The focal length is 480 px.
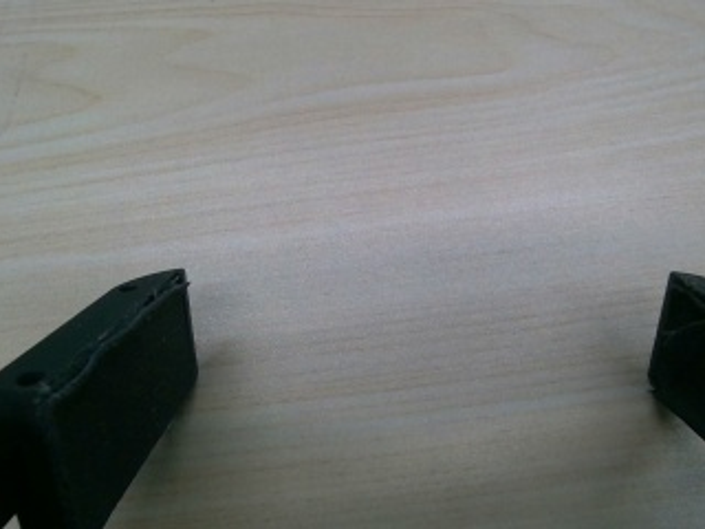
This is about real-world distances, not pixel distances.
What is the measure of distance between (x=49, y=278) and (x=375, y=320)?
0.08 meters

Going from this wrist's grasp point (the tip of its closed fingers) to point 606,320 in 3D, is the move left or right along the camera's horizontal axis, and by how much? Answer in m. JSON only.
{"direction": "right", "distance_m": 0.039}

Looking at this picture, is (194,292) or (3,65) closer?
(194,292)

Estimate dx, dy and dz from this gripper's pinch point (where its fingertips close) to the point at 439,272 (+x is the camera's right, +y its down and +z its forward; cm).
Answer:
(0.4, -0.6, -0.6)

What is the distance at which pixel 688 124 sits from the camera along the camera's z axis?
12.1 centimetres

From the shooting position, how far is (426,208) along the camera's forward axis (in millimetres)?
115

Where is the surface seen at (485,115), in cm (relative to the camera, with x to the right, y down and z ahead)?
(3.6, -4.0, 12.6)

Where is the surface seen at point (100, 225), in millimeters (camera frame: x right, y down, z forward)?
(-61, -9, 118)

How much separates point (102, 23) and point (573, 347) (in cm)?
16.4

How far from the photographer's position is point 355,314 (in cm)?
10.4

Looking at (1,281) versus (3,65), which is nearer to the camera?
(1,281)

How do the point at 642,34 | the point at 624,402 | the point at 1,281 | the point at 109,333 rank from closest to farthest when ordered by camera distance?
1. the point at 109,333
2. the point at 624,402
3. the point at 1,281
4. the point at 642,34

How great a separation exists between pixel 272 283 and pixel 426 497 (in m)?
0.05

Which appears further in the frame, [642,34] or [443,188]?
[642,34]

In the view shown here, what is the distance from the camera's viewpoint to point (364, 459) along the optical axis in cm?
9.1

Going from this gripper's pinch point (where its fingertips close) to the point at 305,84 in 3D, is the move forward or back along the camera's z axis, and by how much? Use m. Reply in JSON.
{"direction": "forward", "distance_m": 0.022}

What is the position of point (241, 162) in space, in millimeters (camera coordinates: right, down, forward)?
(-28, -26, 124)

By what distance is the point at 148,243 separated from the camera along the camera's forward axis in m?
0.12

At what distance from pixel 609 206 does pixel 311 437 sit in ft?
0.28

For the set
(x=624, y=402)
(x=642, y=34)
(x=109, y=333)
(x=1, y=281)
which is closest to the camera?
(x=109, y=333)

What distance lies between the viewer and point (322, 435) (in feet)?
0.31

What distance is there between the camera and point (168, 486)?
0.304ft

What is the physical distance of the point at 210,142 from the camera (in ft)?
0.42

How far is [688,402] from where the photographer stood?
0.07m

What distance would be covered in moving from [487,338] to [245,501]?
0.06 meters

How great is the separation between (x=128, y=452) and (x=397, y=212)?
0.07 meters

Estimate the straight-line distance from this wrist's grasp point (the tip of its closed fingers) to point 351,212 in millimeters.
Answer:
26
